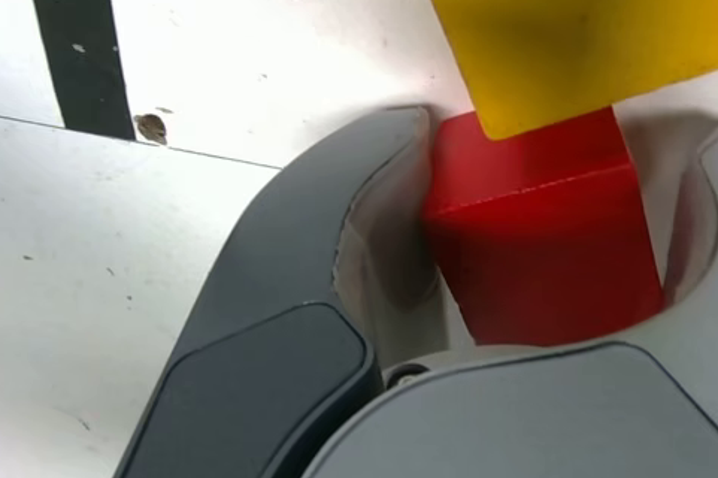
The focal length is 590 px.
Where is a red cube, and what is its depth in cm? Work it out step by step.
Position in the image: (535, 223)
Endpoints: (431, 247), (640, 202)
Span in pixels = sqrt((640 - 431)^2 + (247 - 202)^2) = 214 px
Physical span ≈ 4.0 cm
Distance from the camera = focal length * physical span / span in pixels = 590 * 4.0 / 214 = 11.0 cm
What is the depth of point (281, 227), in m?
0.089
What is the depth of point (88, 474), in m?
0.250
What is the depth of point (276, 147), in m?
0.152
